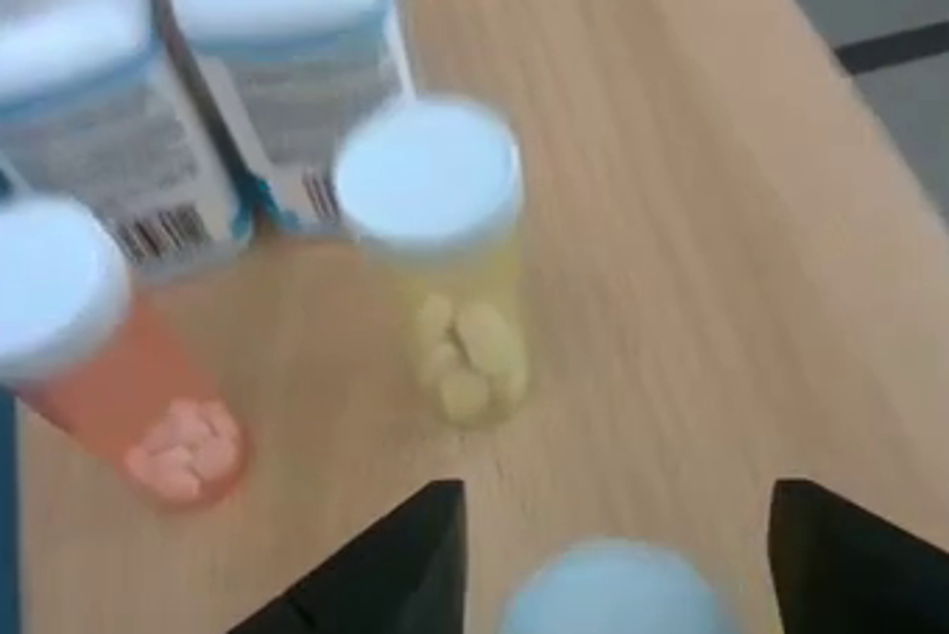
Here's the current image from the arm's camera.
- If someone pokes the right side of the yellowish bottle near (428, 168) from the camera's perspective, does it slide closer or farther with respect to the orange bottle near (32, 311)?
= closer
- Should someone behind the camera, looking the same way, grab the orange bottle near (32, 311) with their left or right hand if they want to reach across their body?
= right
